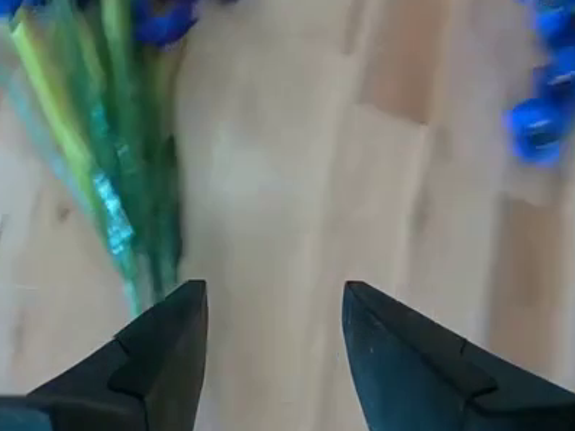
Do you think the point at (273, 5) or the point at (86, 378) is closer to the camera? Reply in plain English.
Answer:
The point at (86, 378) is in front.
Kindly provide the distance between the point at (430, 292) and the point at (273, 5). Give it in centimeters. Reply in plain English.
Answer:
Approximately 15 cm.
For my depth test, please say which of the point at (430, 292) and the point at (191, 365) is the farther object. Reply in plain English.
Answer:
The more distant is the point at (430, 292).
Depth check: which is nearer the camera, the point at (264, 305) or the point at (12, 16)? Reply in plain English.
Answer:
The nearer one is the point at (12, 16).
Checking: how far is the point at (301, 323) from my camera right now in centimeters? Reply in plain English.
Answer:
About 19 cm from the camera.
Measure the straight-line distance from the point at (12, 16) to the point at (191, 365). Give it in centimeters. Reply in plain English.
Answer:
About 13 cm, straight-line.
